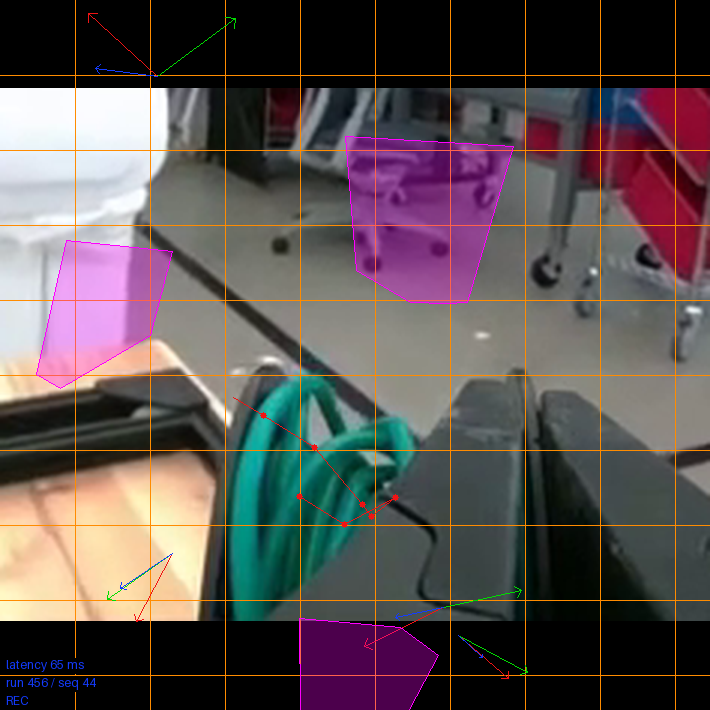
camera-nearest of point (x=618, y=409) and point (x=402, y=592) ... point (x=402, y=592)
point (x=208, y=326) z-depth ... 2.94 metres
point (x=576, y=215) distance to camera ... 3.75 metres
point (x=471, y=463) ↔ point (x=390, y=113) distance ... 3.67 metres
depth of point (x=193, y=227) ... 3.85 metres
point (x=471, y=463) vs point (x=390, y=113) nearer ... point (x=471, y=463)
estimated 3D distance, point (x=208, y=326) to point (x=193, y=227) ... 1.02 metres
